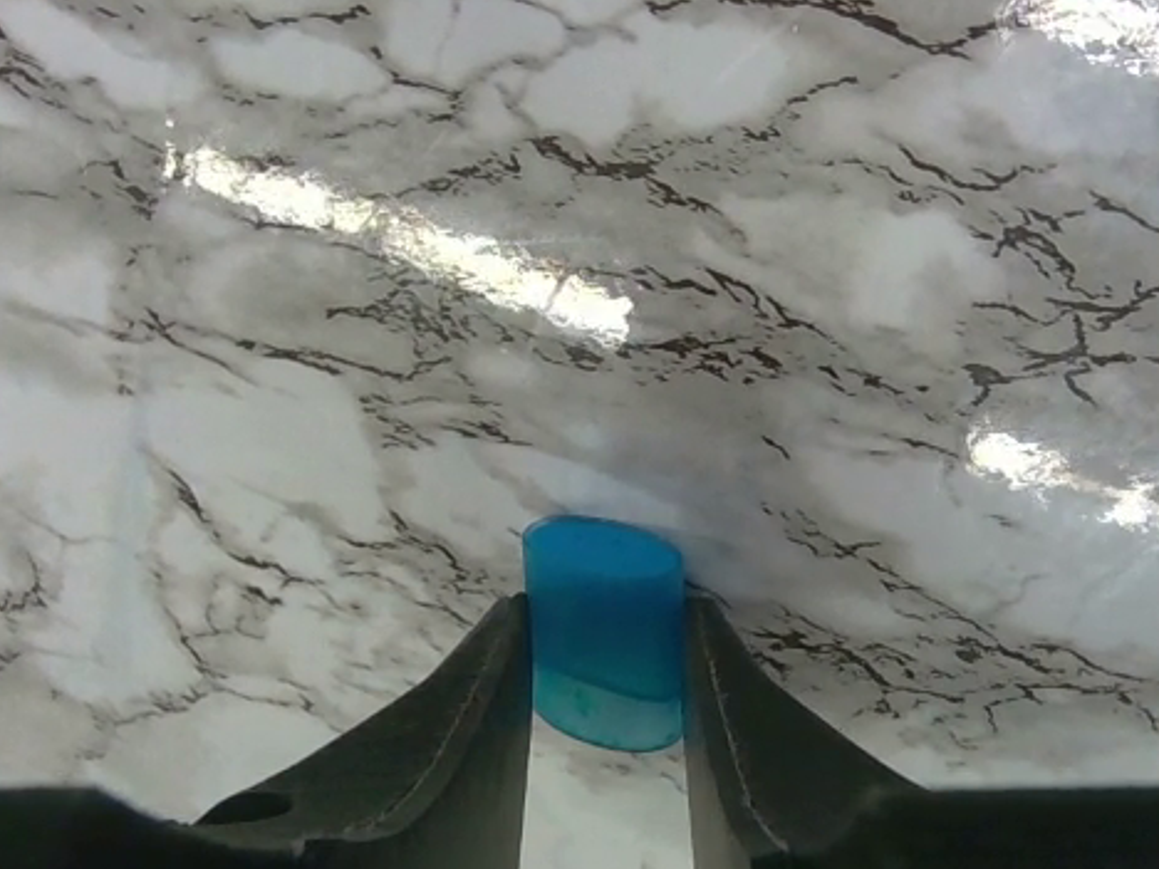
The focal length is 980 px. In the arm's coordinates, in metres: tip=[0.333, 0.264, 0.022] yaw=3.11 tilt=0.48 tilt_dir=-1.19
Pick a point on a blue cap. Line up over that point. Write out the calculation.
Blue cap: at (605, 580)
Where the gripper would land: (608, 626)
Gap right in the image ≈ 0.002 m
Gap up in the image ≈ 0.012 m
Image right, in the arm's axes = (cos(yaw), sin(yaw)) = (cos(3.11), sin(3.11)) = (-1.000, 0.032)
Image up, in the arm's axes = (-sin(yaw), cos(yaw)) = (-0.032, -1.000)
Move = gap right × image right + gap up × image up = 0.002 × (-1.000, 0.032) + 0.012 × (-0.032, -1.000) = (-0.002, -0.012) m
Goal = tip + move = (0.333, 0.264) + (-0.002, -0.012) = (0.331, 0.252) m
Distance to move = √((-0.002)² + (-0.012)²) = 0.012 m
Lined up before moving (within 0.02 m)? 0.012 < 0.02, so yes
